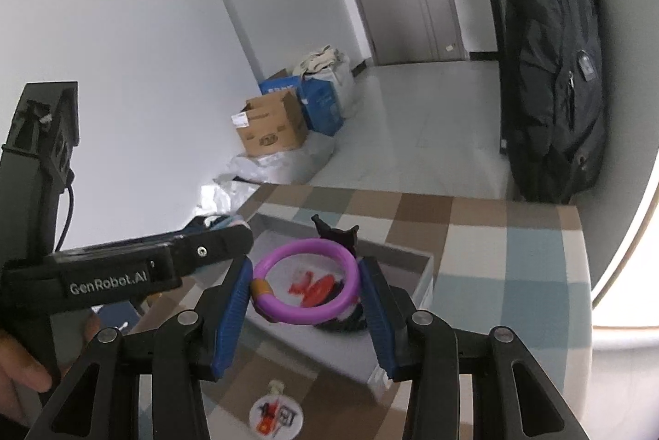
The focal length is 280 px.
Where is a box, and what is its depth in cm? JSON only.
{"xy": [271, 125], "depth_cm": 117.3}
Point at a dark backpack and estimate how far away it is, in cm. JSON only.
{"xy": [534, 110], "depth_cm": 30.6}
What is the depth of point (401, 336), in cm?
7.0
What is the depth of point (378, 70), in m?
2.258
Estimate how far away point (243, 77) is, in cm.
130.2
